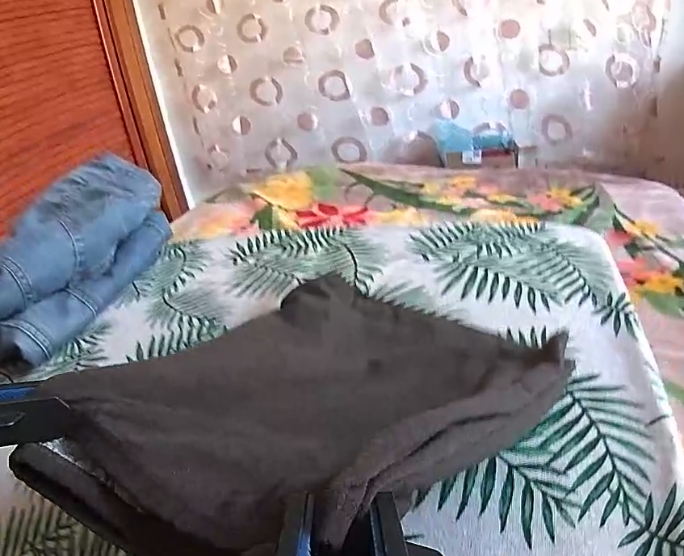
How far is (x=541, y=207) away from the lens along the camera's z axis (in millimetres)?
1133

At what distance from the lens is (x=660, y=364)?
2.003ft

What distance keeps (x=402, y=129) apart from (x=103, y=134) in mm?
1179

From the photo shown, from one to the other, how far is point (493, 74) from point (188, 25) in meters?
1.268

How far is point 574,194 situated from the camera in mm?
1180

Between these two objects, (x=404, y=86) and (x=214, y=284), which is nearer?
(x=214, y=284)

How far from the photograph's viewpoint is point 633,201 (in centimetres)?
111.5

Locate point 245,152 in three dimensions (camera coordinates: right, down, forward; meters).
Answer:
(-0.424, -0.572, 2.197)

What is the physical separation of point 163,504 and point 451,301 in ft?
0.856

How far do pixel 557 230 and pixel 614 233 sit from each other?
649mm

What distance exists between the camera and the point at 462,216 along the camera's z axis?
1125mm

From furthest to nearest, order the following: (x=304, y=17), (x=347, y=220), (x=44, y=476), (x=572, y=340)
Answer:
(x=304, y=17) > (x=347, y=220) > (x=572, y=340) > (x=44, y=476)

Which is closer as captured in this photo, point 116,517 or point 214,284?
point 116,517

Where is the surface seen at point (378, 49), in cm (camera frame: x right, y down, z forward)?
(13.7, -90.7, 184.8)

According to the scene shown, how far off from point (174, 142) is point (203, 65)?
41.3 centimetres

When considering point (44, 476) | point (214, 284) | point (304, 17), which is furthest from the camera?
point (304, 17)

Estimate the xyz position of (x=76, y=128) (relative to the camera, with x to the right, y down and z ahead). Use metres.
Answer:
(-0.634, -0.393, 1.081)

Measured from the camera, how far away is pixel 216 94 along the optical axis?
2.091 metres

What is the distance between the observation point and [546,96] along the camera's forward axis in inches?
69.22

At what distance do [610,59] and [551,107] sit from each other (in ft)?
1.066

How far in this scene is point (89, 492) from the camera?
0.519 ft

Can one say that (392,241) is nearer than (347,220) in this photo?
Yes

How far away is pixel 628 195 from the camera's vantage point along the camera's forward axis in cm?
116.0
